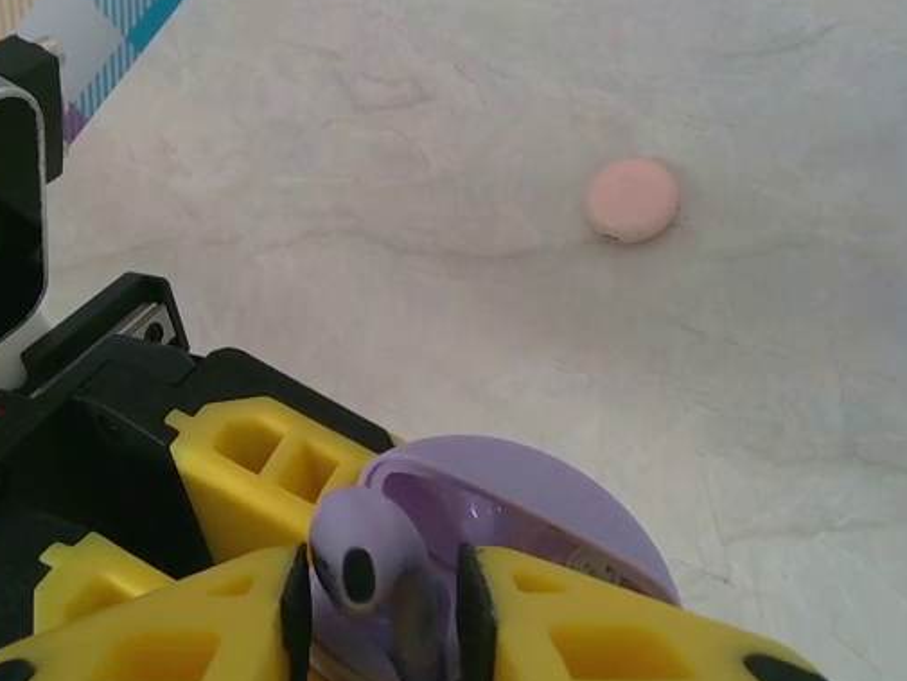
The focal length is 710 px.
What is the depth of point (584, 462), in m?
0.362
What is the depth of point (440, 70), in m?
0.511
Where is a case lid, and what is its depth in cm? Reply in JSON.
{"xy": [559, 504], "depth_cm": 9.8}
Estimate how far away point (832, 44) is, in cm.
40.1
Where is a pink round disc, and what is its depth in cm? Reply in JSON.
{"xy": [633, 198], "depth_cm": 39.1}
